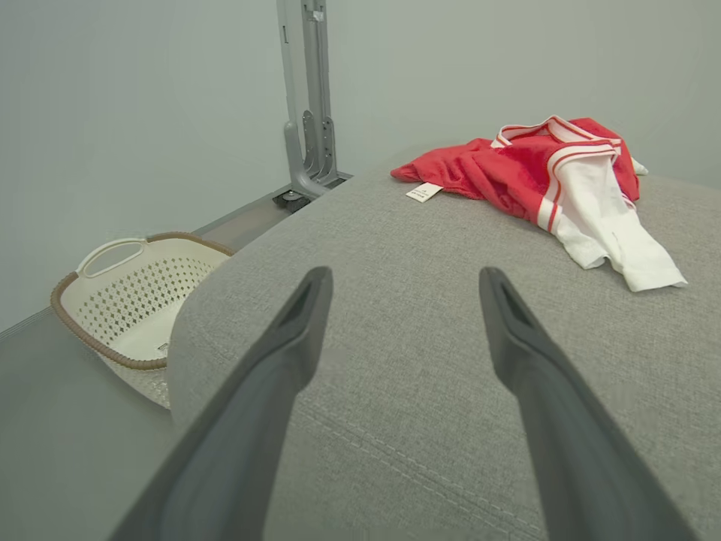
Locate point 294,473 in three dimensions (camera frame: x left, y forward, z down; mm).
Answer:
(40, 233, 127)

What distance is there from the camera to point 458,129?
2.851 feet

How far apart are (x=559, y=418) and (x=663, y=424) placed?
0.19m

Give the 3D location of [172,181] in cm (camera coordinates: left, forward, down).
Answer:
(38.5, 77.5, -18.4)

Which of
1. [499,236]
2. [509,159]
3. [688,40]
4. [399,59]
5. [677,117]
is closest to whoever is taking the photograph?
[499,236]

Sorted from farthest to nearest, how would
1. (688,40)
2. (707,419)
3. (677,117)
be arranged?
(677,117), (688,40), (707,419)

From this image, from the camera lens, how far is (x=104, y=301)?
69.3cm

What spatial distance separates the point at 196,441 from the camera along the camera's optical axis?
6.2 centimetres

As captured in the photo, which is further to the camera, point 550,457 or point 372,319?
point 372,319

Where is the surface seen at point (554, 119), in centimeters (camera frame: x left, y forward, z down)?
(-24.6, 43.4, -19.1)

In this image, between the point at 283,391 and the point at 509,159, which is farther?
the point at 509,159

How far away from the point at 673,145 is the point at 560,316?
26.61 inches

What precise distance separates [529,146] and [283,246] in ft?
0.85

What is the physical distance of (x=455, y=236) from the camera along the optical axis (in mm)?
319

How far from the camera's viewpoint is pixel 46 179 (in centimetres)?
60.2

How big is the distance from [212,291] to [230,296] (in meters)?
0.02

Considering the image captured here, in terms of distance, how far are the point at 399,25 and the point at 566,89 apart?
40.6 cm

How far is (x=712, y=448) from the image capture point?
0.17 m

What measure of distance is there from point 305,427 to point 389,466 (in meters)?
0.06

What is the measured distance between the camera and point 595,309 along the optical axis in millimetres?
244

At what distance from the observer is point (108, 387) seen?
63.1 cm

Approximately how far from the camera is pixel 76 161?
2.052 ft
